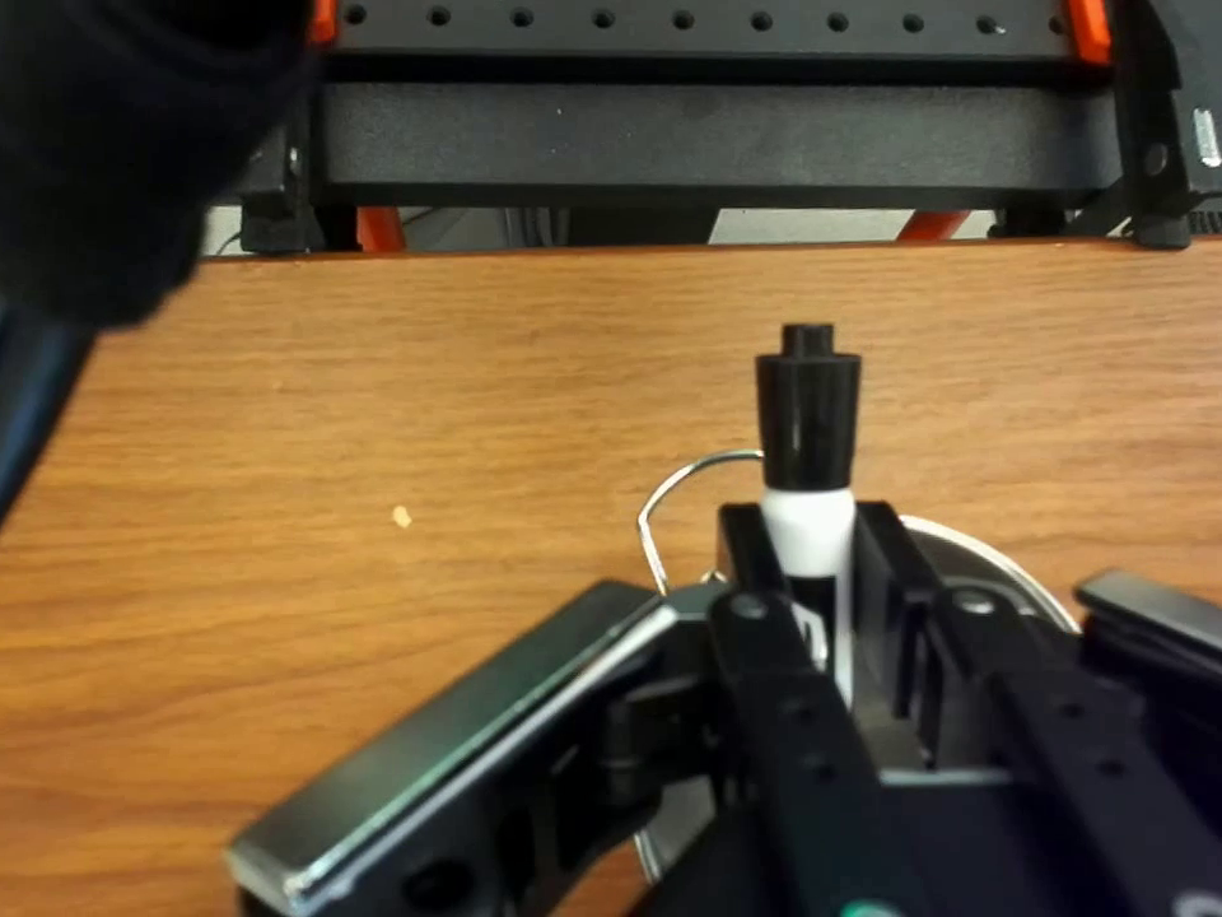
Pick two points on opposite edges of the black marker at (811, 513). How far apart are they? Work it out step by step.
Actual size ≈ 1.6 cm
Edges: (763, 513), (854, 513)
Size in pixels = 854 - 763 = 91 px
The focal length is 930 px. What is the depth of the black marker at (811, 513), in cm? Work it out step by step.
Distance from the camera = focal length · actual size / size in pixels = 930 · 1.6 / 91 = 16.4 cm
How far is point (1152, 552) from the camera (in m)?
0.258
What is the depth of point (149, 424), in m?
0.236
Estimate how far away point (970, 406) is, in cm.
26.1
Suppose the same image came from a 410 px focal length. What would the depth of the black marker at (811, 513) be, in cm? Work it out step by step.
Distance from the camera = focal length · actual size / size in pixels = 410 · 1.6 / 91 = 7.2 cm
